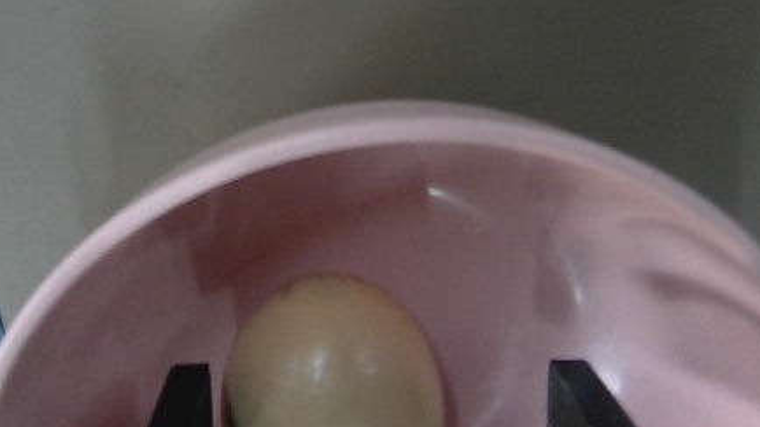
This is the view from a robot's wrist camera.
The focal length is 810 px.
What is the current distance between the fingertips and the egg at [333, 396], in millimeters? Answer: 27 mm.
